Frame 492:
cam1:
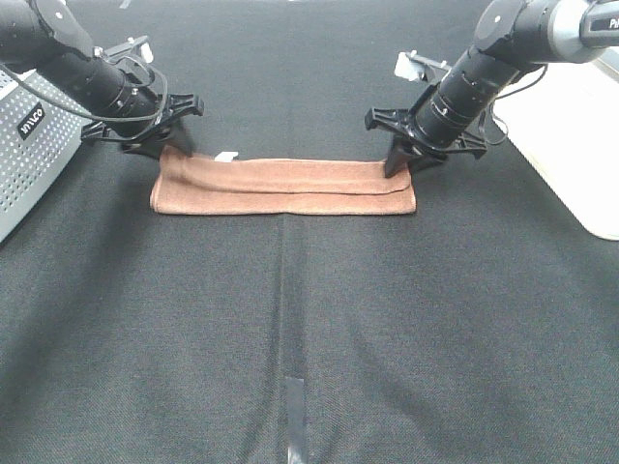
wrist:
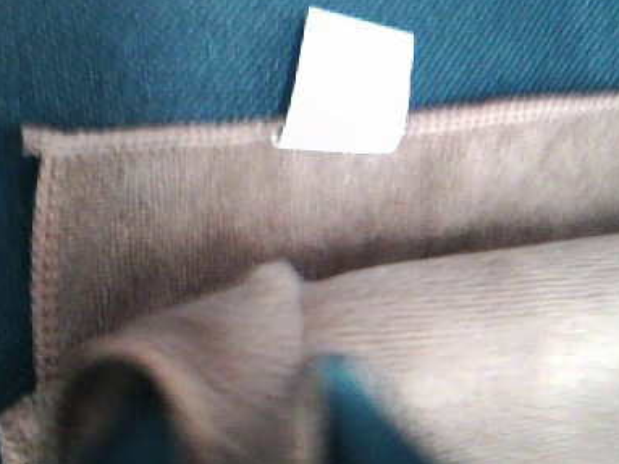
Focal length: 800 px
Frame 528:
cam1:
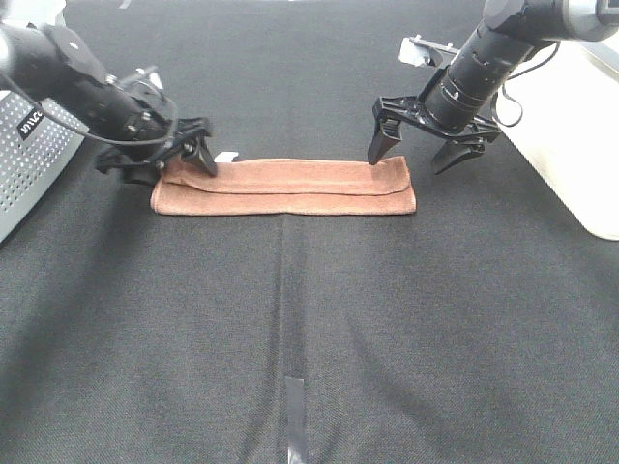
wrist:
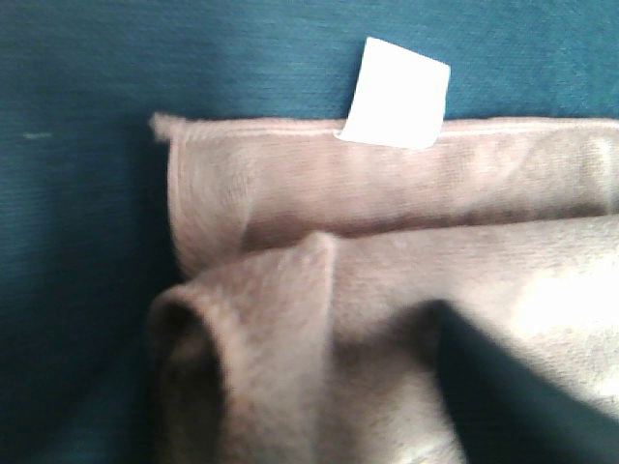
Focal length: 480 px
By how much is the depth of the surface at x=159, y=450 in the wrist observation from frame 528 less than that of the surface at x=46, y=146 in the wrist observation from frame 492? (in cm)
6.6
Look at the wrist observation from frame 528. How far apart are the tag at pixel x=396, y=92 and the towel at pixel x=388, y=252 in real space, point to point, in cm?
5.9
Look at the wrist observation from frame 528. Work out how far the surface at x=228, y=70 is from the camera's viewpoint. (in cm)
12.5
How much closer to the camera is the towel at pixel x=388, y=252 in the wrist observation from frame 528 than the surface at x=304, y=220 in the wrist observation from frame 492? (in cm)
7.2
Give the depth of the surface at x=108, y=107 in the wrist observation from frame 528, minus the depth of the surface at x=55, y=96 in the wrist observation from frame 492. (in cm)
-4.6
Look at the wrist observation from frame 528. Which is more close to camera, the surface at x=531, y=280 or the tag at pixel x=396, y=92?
surface at x=531, y=280
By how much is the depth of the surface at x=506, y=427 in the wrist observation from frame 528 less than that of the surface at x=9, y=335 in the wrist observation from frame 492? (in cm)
8.2
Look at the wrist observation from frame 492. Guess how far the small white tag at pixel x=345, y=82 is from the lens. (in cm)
18.8
